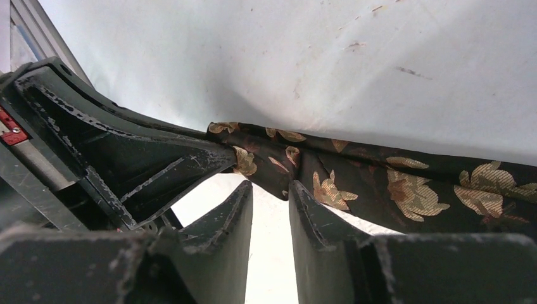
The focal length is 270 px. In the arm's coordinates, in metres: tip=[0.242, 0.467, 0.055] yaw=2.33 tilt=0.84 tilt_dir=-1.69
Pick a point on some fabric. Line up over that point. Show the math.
Fabric: pixel (420, 192)
Spot straight below the gripper: (299, 168)
Offset right in the picture ≈ 0.069 m
Offset up in the picture ≈ 0.000 m
Picture right, in the arm's axes = (cos(yaw), sin(yaw)) = (cos(2.33), sin(2.33)) = (-0.688, 0.725)
Picture up, in the arm's axes = (-sin(yaw), cos(yaw)) = (-0.725, -0.688)
Move = offset right × picture right + offset up × picture up = 0.069 × (-0.688, 0.725) + 0.000 × (-0.725, -0.688) = (-0.047, 0.050) m
Goal = tip + move = (0.242, 0.467) + (-0.047, 0.050) = (0.195, 0.517) m
Distance to move = √((-0.047)² + 0.050²) = 0.069 m
Lined up to begin with (within 0.02 m)? 0.069 ≥ 0.02, so no
